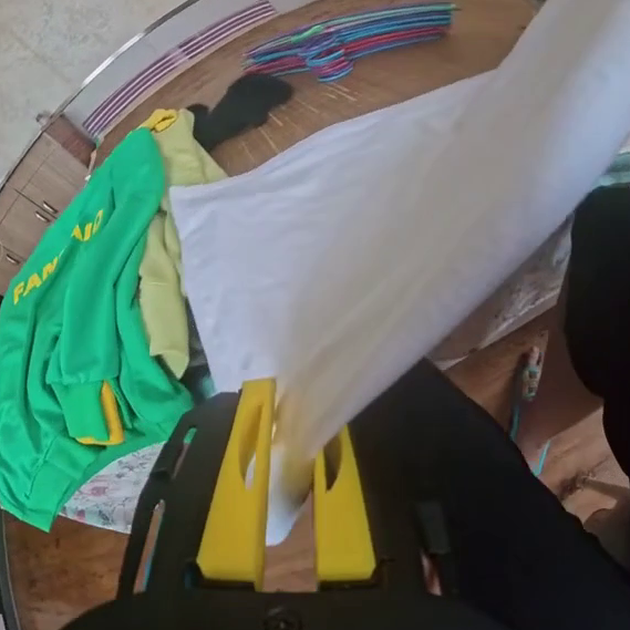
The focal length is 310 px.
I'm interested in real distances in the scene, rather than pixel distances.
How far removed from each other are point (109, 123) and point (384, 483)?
233.4cm

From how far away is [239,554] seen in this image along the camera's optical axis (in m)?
0.053

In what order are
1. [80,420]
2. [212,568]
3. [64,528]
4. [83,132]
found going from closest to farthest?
[212,568] < [80,420] < [64,528] < [83,132]

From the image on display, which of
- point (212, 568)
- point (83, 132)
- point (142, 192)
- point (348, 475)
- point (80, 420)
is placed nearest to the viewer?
point (212, 568)

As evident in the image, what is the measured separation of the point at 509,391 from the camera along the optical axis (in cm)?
64.8

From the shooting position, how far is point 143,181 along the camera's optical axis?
38.3 centimetres

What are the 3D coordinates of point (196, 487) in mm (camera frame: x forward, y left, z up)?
(68, 31, -43)

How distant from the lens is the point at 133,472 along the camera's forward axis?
39.1 cm

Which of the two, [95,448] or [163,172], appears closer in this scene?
[95,448]

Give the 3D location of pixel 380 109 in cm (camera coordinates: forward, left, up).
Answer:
(39.5, -9.3, 29.3)

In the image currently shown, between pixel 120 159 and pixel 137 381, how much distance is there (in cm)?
43.1

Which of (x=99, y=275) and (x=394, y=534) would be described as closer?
(x=394, y=534)

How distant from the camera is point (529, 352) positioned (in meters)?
0.658

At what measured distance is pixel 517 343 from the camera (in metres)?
0.690

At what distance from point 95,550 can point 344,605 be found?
1554mm

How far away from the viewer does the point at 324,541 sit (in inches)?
2.27

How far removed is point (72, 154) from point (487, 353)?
2.097 metres

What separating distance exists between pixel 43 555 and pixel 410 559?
2122mm

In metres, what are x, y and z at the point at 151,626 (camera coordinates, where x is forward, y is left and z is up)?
(0.032, 0.029, -0.053)

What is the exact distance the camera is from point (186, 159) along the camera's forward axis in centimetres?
43.5

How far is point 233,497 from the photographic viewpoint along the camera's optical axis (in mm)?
67

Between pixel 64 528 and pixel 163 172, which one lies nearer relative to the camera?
pixel 163 172

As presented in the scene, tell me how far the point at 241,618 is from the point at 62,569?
1.901 m
